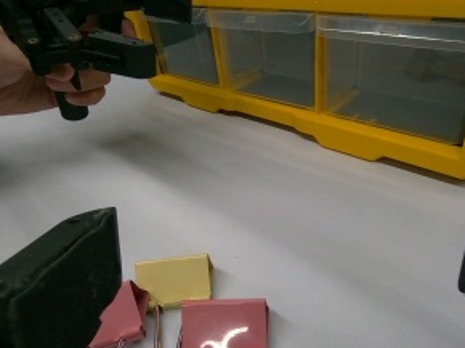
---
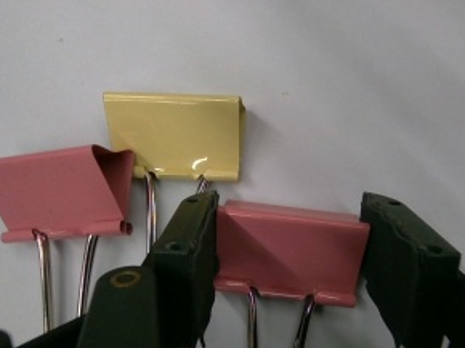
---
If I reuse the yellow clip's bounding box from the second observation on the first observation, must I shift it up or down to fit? down
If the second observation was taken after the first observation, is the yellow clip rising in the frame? yes
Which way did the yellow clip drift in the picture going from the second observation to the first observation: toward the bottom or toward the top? toward the bottom
